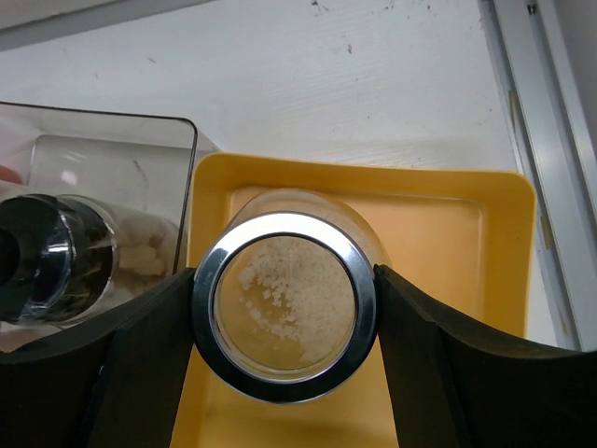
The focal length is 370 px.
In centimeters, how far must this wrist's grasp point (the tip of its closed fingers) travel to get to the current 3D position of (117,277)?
8.8

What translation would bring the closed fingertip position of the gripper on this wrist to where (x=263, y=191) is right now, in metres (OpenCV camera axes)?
(-0.020, -0.043, 0.108)

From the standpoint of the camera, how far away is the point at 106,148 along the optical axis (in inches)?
10.86

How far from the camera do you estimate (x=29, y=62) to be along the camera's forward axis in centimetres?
29.1

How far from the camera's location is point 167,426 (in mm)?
110

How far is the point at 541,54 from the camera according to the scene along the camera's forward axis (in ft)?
0.871

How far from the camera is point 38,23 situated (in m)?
0.308

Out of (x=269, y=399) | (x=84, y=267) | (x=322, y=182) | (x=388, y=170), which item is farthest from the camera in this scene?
(x=322, y=182)

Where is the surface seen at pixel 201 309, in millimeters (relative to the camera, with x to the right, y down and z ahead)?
(-36, 30, 133)

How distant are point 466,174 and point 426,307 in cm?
12.4

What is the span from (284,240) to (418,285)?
5.33 inches

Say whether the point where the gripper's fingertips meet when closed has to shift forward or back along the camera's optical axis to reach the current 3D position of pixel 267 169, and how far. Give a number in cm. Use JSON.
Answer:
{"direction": "forward", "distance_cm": 7.0}

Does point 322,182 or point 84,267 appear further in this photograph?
point 322,182

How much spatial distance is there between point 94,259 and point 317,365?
10.8cm

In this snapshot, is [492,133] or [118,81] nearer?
[492,133]

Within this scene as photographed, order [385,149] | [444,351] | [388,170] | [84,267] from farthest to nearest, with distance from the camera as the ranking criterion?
[385,149], [388,170], [84,267], [444,351]

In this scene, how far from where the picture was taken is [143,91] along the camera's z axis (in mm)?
278

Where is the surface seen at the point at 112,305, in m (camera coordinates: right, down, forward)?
(-0.096, 0.040, 0.186)

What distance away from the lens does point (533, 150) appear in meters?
0.257

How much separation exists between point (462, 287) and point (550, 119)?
0.454ft

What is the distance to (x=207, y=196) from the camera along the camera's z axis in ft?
0.732

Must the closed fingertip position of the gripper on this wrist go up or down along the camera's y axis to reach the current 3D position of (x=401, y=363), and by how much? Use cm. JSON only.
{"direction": "down", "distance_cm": 2.1}

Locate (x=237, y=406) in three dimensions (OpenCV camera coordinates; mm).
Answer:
(-42, 120, 245)

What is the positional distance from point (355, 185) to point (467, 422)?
0.582 feet

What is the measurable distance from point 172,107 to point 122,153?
50 mm

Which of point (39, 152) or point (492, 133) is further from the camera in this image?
point (39, 152)

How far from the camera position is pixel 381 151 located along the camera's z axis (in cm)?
25.5
